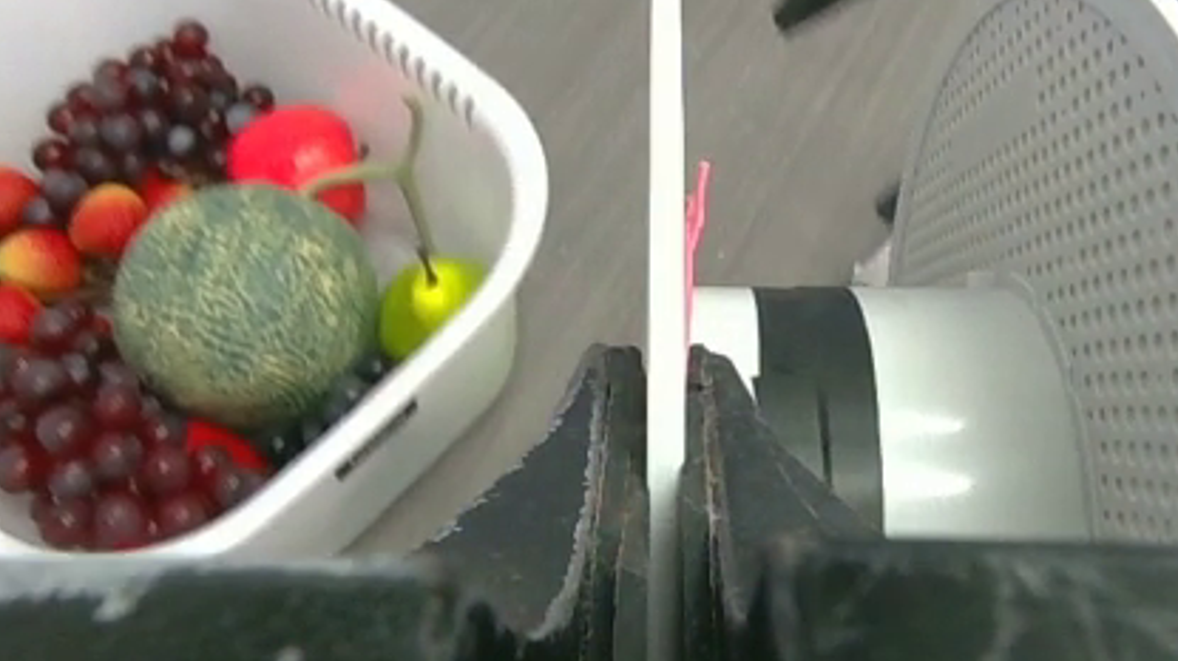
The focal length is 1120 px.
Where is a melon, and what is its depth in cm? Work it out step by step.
Location: (248, 282)
Opposite edges: (156, 388), (330, 214)
Apparent span = sqrt((330 - 156)^2 + (388 - 214)^2) = 246 px
Physical span ≈ 11.0 cm
Distance from the camera = focal length * physical span / apparent span = 1120 * 11.0 / 246 = 50.1 cm
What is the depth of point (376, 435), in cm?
46.8
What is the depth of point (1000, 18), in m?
0.191
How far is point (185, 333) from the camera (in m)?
0.488
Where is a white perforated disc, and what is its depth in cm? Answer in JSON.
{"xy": [1088, 165], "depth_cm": 15.5}
